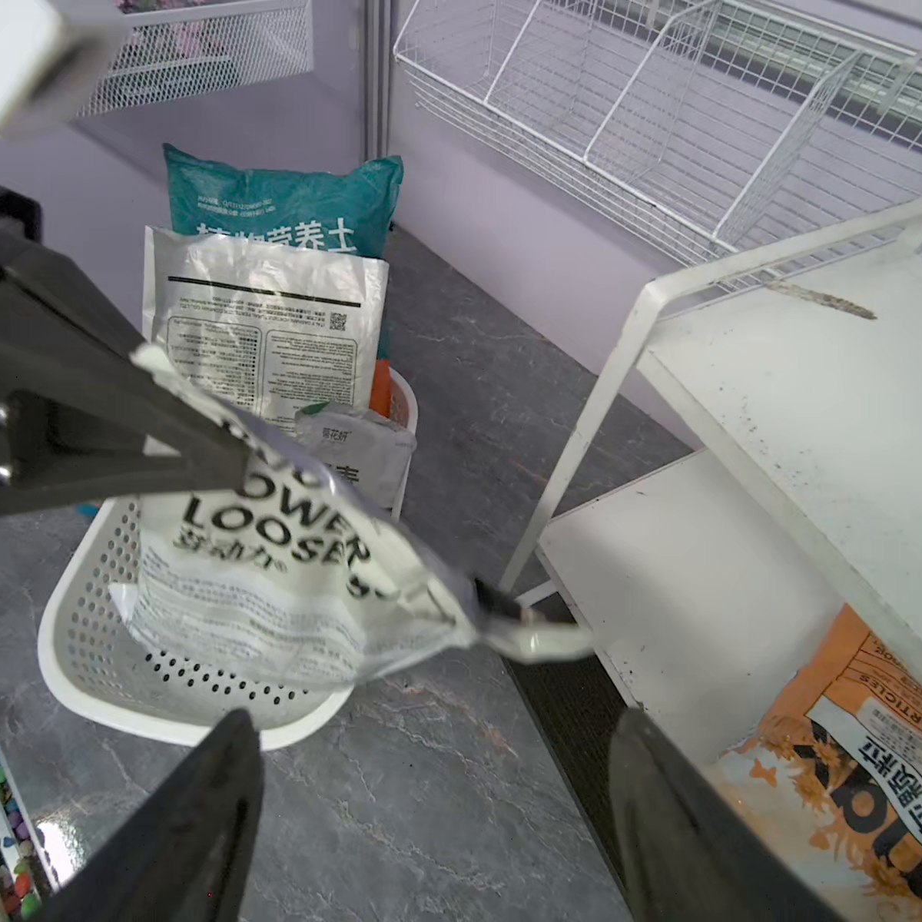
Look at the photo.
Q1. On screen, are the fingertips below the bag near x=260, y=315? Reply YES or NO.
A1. YES.

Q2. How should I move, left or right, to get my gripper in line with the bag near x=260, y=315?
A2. Going by the photo, left.

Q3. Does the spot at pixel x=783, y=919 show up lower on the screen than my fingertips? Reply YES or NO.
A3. YES.

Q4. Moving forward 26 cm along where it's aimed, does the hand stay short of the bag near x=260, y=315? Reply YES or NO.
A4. YES

